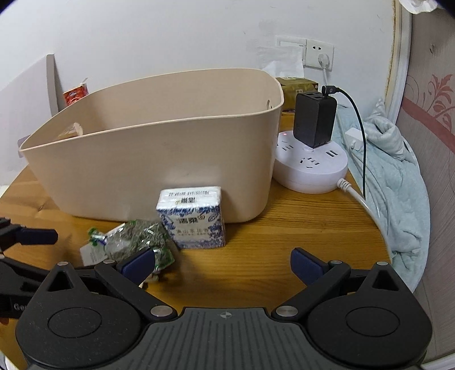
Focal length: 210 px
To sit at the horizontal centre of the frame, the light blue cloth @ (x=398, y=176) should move left.
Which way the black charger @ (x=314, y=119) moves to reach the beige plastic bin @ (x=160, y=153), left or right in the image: left.
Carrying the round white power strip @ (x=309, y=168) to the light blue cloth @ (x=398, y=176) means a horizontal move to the right in the frame.
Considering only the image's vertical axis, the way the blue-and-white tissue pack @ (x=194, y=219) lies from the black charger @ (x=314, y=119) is down.
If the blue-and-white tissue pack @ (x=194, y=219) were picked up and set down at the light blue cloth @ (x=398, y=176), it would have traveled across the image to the right.
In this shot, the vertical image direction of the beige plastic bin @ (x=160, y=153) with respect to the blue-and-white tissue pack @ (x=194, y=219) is up.
